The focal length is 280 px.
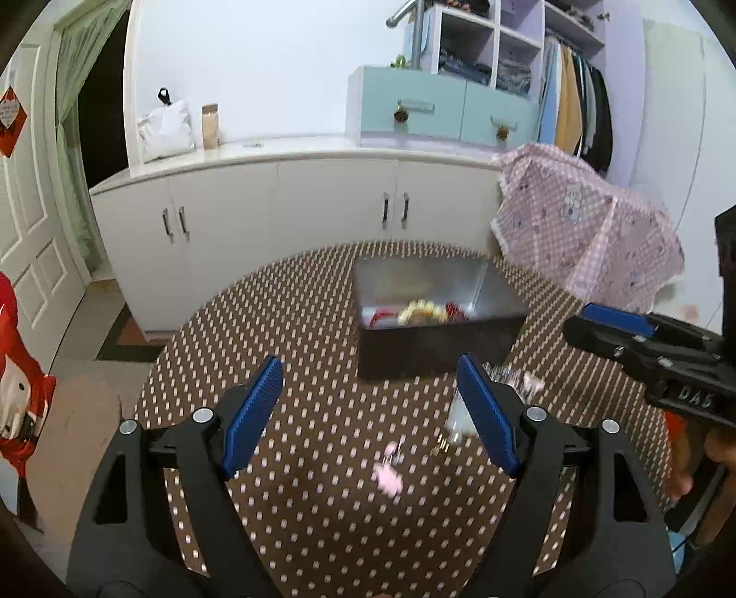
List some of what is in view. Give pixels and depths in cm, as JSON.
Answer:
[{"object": "metal tin", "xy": [441, 340], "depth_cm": 20.5}]

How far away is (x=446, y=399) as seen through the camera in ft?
0.708

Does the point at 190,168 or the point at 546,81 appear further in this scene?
the point at 546,81

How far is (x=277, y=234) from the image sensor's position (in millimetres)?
888

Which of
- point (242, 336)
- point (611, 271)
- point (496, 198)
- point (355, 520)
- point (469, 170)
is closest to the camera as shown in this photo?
point (355, 520)

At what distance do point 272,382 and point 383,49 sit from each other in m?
1.337

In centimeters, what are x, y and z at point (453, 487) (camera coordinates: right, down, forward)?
(5.7, 13.9, 15.2)

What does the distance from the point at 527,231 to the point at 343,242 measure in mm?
654

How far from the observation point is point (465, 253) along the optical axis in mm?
419

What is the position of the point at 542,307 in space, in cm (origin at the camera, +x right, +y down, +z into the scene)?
(22.4, 3.1, 32.2)

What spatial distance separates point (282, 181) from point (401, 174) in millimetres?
370

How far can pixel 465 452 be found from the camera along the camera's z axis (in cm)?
17.5

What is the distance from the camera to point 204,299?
96.3 cm

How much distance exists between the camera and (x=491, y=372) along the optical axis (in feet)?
0.756

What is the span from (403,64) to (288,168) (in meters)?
0.634

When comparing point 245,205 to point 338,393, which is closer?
point 338,393

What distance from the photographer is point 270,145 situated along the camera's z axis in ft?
2.948

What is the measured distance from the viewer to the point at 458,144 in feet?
3.016
